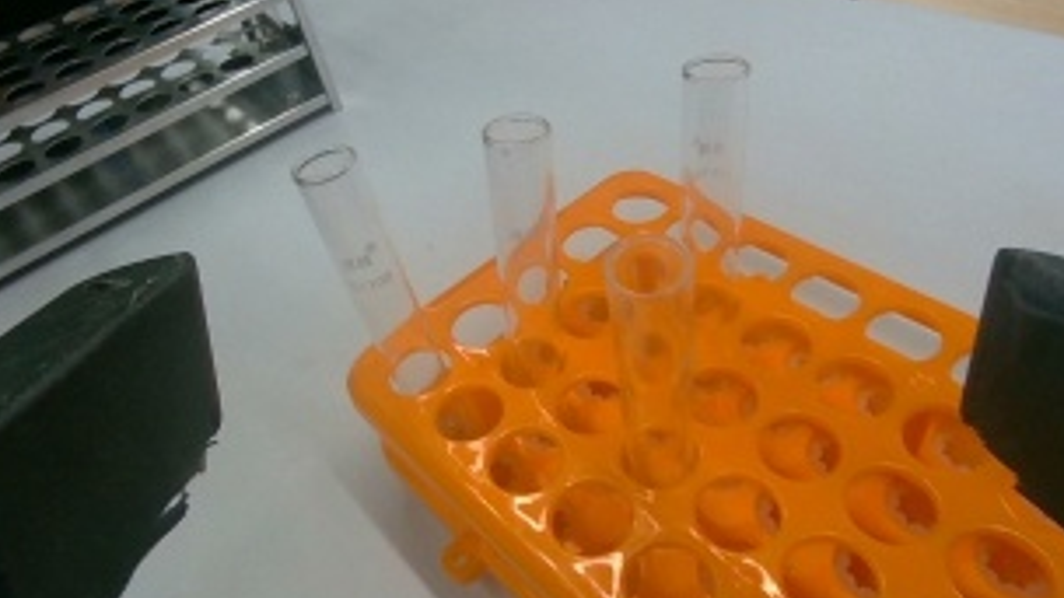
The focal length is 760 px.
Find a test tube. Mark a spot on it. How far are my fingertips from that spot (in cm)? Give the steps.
Where the fingertips would meet: at (594, 327), depth ≈ 11.2 cm
Test tube: at (327, 173), depth ≈ 16.7 cm
Ahead = object depth - fingertip depth = 16.7 - 11.2 = 5.5 cm
Right of the fingertips ≈ -5.4 cm
Down from the fingertips ≈ -3.1 cm
Straight-line distance = √(ahead² + right² + down²) = √(5.5² + (-5.4)² + (-3.1)²) = 8.3 cm
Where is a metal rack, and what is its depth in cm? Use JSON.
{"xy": [75, 96], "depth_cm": 34.1}
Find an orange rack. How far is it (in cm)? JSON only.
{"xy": [848, 571], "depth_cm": 15.6}
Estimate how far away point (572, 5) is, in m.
0.48
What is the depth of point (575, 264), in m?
0.23
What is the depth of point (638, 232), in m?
0.24
